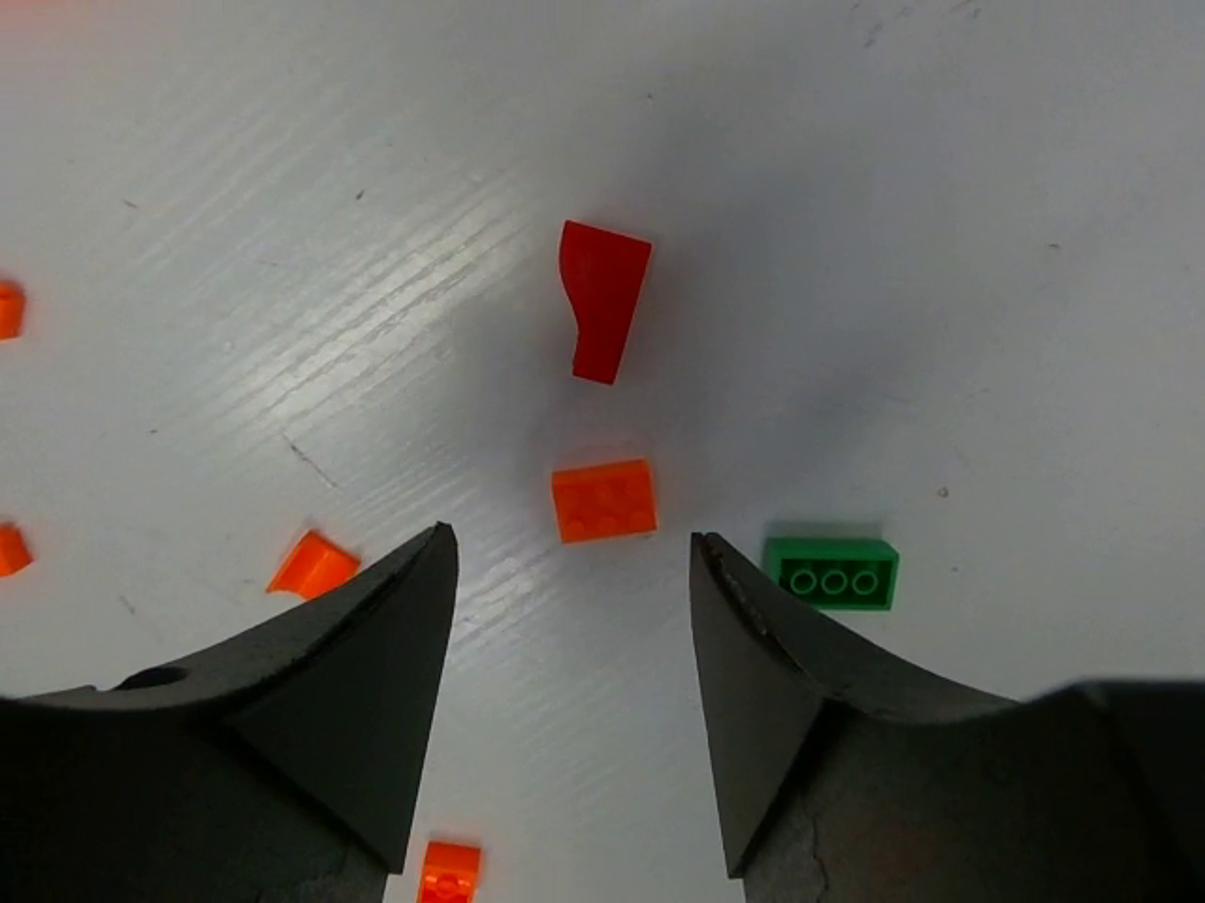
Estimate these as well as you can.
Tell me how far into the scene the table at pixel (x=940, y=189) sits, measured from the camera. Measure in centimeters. Approx. 16.8 cm
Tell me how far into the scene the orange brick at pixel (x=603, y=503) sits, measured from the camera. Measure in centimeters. Approx. 18.0 cm
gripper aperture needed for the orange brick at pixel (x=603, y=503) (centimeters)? Approx. 1.7 cm
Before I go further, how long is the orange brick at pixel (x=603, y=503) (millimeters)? Approx. 25 mm
